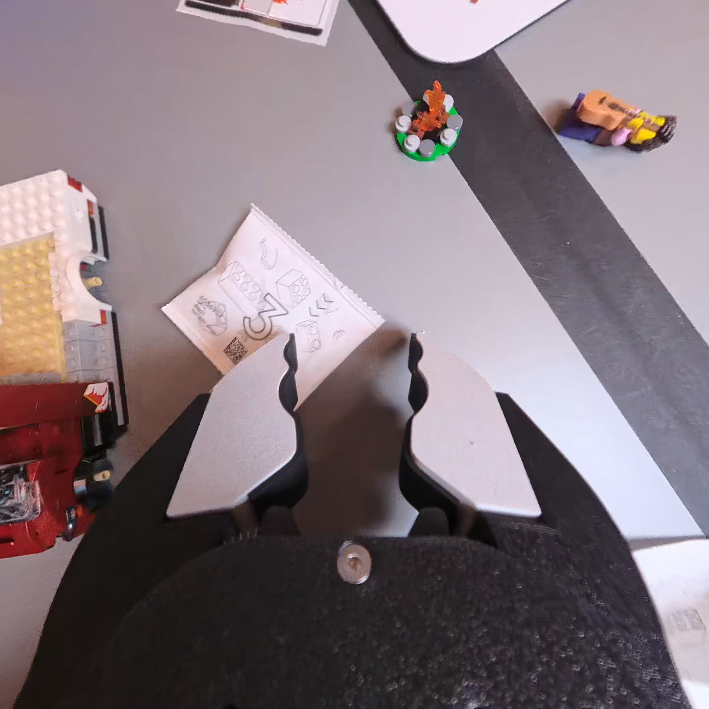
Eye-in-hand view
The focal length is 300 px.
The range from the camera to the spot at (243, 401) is 8.9 cm.
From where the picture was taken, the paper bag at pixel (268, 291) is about 16.2 cm away.
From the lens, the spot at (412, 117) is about 15.3 cm away.
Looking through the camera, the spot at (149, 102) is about 17.8 cm away.
